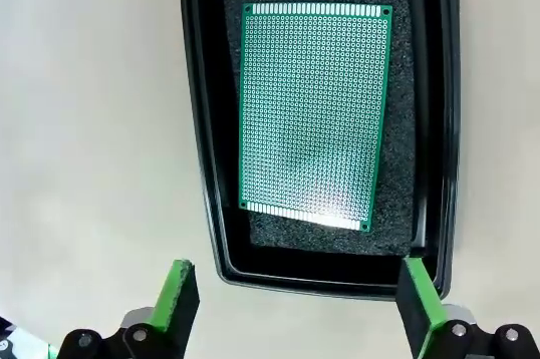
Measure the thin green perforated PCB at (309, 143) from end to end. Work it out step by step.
Actual size ~ 12.1 cm
Endpoints: (306, 220), (317, 3)
Size in pixels = sqrt((317 - 306)**2 + (220 - 3)**2) = 217 px
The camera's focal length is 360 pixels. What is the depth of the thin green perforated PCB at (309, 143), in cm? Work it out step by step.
Distance = focal length * actual size / size in pixels = 360 * 12.1 / 217 = 20.1 cm
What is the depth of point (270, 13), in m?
0.18
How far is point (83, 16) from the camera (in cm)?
23.3
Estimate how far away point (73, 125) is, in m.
0.26
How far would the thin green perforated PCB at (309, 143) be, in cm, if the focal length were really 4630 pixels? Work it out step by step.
Distance = focal length * actual size / size in pixels = 4630 * 12.1 / 217 = 258.2 cm
